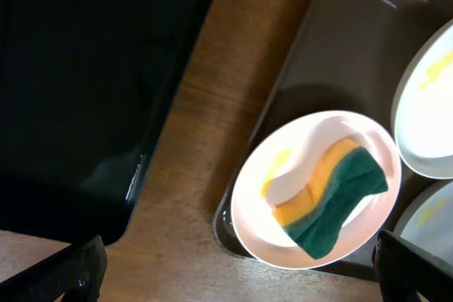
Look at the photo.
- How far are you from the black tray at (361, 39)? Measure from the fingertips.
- 9.3 inches
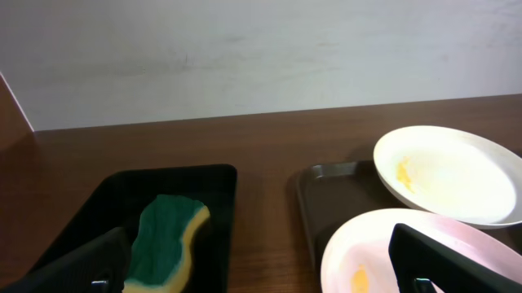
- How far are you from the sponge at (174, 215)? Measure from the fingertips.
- 9.1 inches
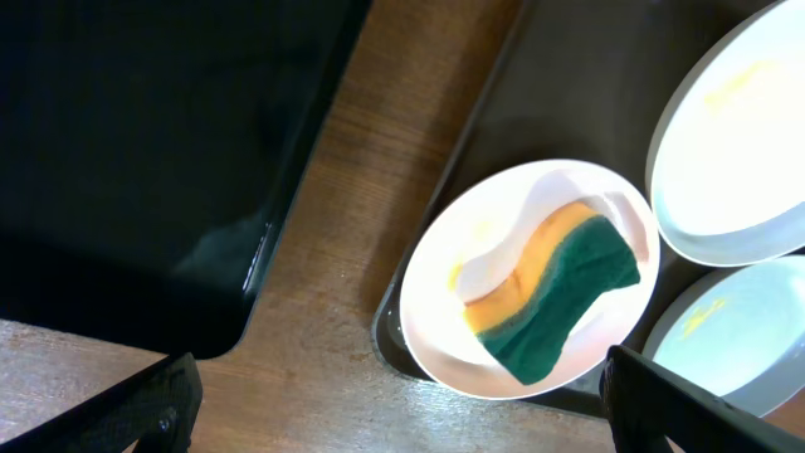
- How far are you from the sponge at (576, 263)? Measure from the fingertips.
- 7.7 inches
